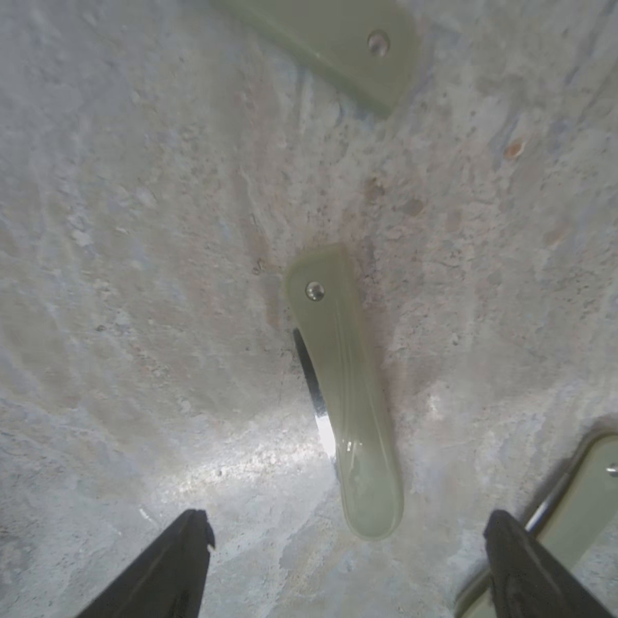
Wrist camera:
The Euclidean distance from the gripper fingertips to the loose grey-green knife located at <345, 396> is 3.6 centimeters.
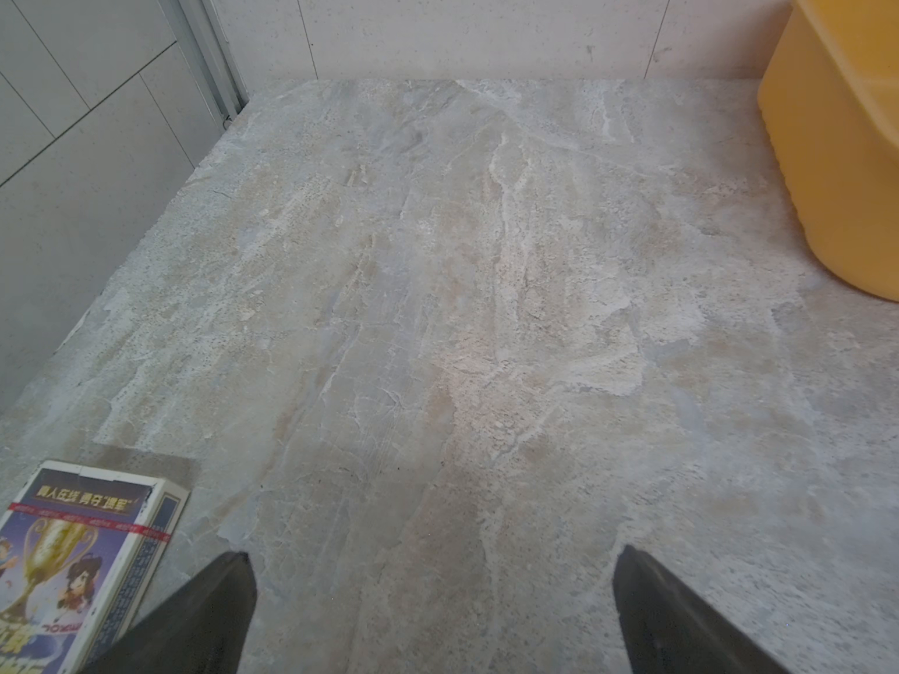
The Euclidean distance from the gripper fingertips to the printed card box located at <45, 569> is 14.8 centimeters.
